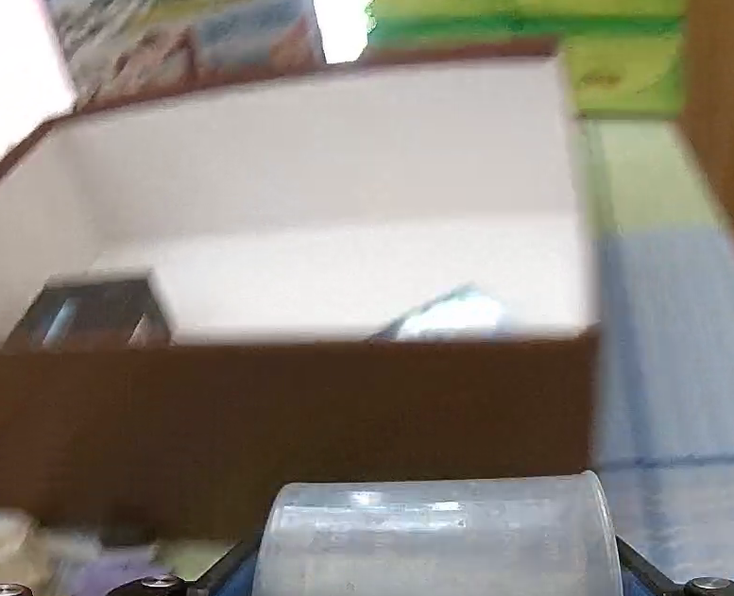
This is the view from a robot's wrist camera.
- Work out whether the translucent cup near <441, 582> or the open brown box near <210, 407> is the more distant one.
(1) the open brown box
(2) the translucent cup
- (1)
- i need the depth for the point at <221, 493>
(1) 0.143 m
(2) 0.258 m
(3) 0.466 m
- (2)
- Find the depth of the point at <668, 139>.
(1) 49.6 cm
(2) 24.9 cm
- (1)
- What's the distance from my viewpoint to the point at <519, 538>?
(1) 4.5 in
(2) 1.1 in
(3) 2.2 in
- (1)
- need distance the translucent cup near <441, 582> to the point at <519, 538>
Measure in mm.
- 16 mm
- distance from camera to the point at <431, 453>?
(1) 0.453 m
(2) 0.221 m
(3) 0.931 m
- (2)
